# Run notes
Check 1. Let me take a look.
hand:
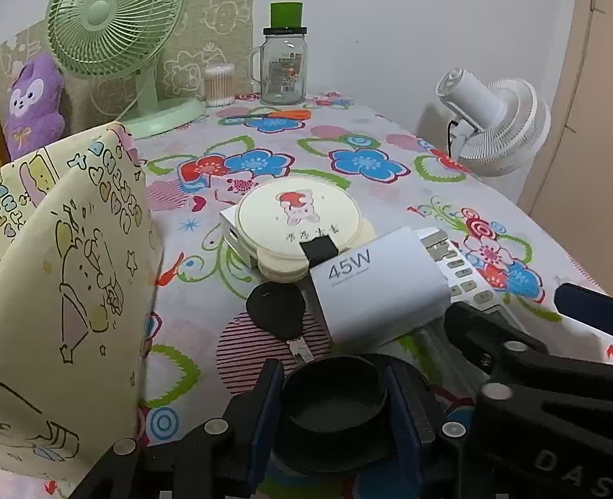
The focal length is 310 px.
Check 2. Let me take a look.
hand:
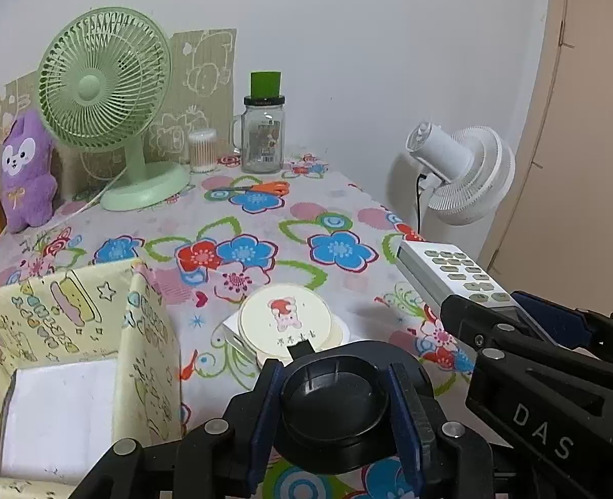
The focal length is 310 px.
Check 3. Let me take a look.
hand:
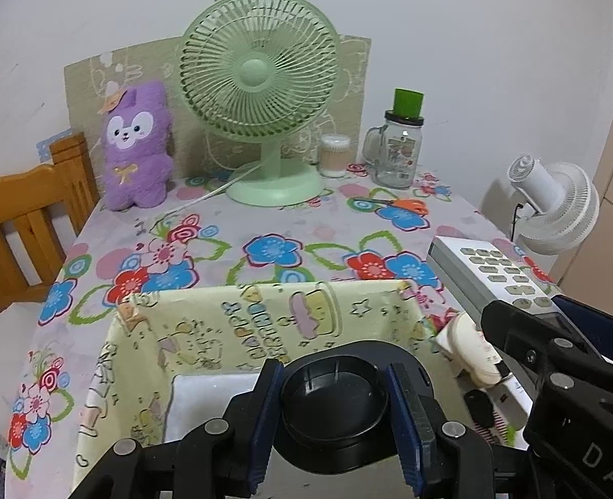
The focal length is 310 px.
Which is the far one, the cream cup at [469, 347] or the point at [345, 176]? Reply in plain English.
The point at [345, 176].
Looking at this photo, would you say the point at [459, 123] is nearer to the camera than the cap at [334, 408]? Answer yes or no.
No.
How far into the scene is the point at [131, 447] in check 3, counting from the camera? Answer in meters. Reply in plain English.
0.061m.
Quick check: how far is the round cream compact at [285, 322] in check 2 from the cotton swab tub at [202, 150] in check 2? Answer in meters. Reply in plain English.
Roughly 0.435m.
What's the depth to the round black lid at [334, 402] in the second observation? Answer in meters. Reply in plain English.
About 0.105m.
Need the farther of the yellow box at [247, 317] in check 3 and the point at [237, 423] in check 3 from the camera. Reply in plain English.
It's the yellow box at [247, 317] in check 3.
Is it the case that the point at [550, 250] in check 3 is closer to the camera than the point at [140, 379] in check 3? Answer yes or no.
No.
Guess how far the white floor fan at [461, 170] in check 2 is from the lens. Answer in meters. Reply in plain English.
Around 0.690m.
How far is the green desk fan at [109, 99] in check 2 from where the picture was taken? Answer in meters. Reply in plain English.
0.314m or so.
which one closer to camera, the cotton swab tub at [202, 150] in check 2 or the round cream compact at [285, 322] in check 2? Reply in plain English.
The closer one is the round cream compact.
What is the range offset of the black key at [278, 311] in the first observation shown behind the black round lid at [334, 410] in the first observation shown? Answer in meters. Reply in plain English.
It's 0.055m deeper.
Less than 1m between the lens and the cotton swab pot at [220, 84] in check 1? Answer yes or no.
Yes.
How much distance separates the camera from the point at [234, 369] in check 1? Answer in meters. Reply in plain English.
The depth is 0.140m.
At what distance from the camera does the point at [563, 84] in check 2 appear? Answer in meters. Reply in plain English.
Close to 0.711m.
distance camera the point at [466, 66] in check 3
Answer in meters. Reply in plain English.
0.575m or so.
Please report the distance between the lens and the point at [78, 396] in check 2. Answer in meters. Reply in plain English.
It's about 0.183m away.
